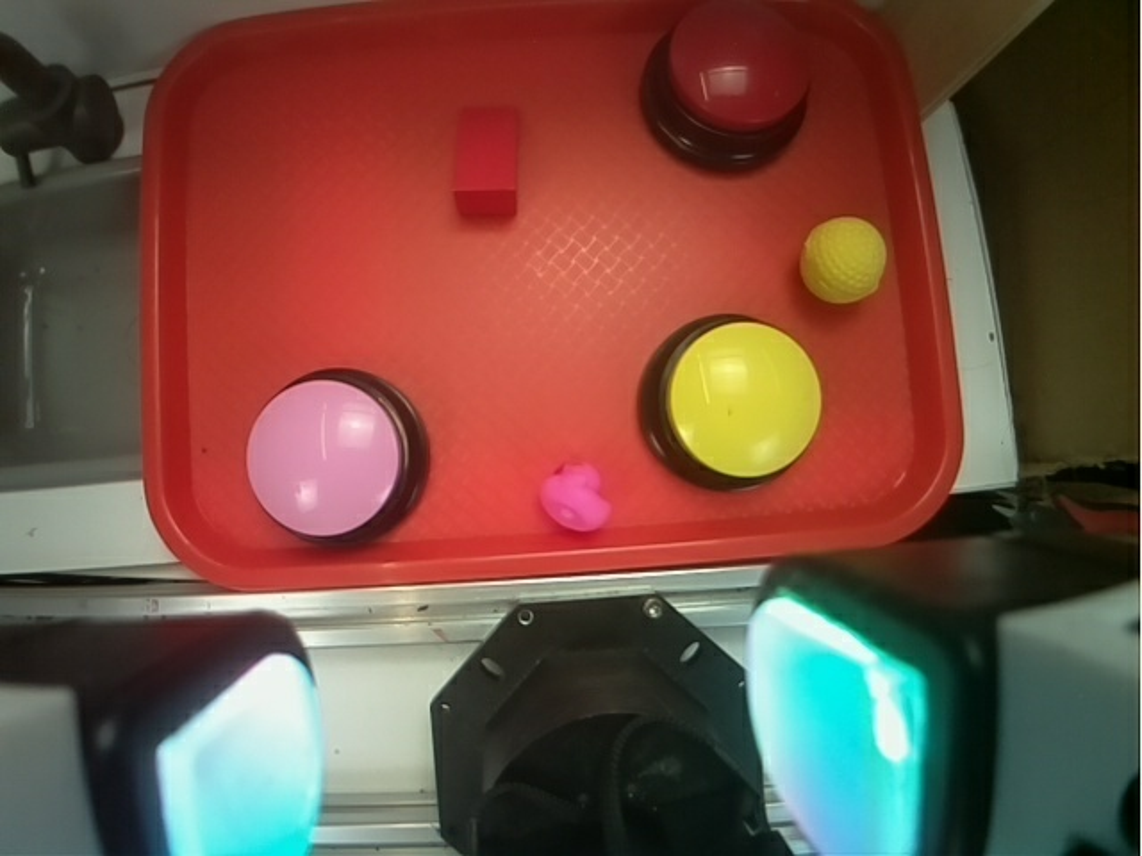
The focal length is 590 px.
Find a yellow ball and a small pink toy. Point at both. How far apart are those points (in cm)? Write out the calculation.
Yellow ball: pixel (843, 259), depth ≈ 26.4 cm
Small pink toy: pixel (575, 498), depth ≈ 27.2 cm
Difference in the image plane ≈ 16.5 cm
Depth difference = 27.2 - 26.4 = 0.8 cm
Total distance = √(difference in the image plane² + depth difference²) = √(16.5² + 0.8²) = 16.5 cm
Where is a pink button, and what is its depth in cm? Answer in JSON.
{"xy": [325, 459], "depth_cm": 25.3}
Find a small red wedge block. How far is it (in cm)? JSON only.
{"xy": [486, 161], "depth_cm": 27.8}
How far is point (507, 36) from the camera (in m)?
0.30
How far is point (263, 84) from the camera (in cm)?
29.9
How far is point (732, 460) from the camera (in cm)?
25.9
